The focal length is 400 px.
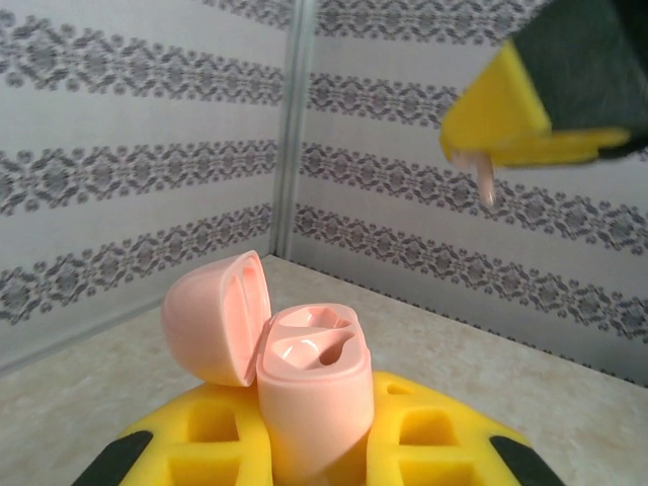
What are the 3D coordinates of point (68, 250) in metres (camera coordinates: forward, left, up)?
(0.503, 0.317, -0.005)

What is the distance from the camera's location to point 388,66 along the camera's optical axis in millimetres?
703

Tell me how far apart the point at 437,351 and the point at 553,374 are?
166mm

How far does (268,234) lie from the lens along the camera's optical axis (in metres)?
0.89

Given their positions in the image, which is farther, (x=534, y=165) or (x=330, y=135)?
(x=330, y=135)

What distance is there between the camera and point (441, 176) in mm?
705

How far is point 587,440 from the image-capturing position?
0.46 m

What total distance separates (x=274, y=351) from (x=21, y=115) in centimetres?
49.2

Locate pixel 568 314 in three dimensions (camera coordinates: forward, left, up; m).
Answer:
(0.654, -0.417, -0.113)

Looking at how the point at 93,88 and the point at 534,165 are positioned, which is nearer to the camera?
the point at 534,165

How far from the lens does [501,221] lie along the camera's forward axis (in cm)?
67.2

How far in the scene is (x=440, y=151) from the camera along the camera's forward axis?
0.69 m

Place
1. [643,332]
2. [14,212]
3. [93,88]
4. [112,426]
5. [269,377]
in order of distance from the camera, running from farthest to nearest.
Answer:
[643,332] > [93,88] > [14,212] > [112,426] > [269,377]

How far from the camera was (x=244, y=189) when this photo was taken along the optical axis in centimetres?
77.6

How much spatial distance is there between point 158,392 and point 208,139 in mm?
403

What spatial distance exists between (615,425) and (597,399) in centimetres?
4.9

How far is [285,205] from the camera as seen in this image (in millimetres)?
870

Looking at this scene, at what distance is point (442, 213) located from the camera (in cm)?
72.1

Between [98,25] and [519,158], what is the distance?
501 mm

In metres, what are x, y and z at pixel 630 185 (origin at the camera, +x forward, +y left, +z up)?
(0.572, -0.455, 0.088)

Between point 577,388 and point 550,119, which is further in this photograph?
point 577,388

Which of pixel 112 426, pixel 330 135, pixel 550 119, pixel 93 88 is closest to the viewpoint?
pixel 550 119
